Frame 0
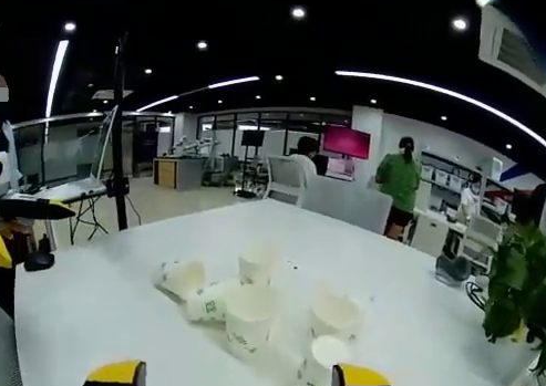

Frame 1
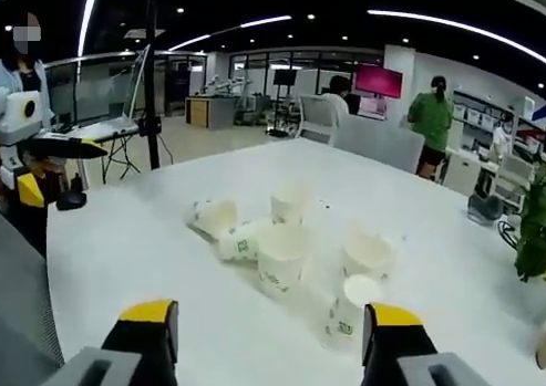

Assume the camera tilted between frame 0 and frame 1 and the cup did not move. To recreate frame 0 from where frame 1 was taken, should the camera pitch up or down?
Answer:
up
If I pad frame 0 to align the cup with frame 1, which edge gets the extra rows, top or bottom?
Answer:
bottom
